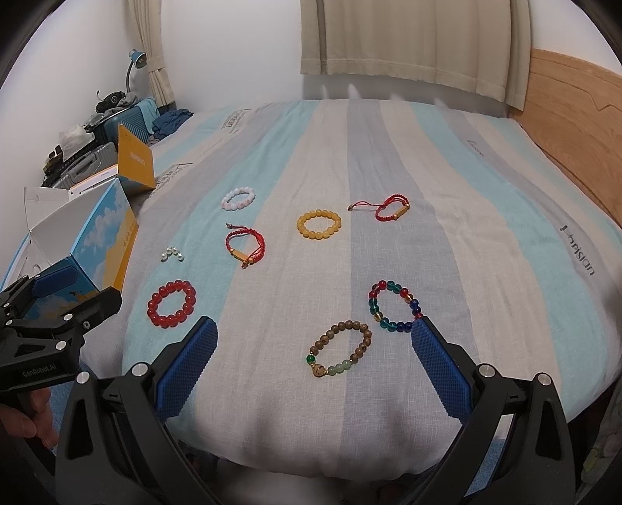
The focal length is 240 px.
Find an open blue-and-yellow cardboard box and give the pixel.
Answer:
[97,248]

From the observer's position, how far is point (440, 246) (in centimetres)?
31.6

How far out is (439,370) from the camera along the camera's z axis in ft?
0.253

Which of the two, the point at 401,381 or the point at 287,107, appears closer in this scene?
the point at 401,381

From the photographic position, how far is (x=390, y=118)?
0.839m

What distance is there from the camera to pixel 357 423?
0.170 meters

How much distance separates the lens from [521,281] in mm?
255

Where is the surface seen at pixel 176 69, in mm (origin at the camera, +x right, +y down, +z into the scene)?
(-845, -1102, 926)

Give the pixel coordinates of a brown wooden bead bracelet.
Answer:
(339, 348)

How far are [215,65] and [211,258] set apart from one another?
1.297m

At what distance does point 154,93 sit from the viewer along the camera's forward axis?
905 millimetres

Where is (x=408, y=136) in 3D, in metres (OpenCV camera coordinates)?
(0.312, -0.403, 0.712)

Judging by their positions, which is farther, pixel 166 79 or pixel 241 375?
pixel 166 79

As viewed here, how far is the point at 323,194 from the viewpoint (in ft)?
1.401

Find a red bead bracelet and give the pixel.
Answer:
(172,303)

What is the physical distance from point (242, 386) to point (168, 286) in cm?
17.9

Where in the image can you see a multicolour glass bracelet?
[393,305]

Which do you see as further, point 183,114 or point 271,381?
point 183,114

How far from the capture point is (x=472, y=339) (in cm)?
21.3

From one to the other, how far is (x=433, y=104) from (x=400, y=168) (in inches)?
36.19

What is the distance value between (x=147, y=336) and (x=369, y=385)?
0.264m
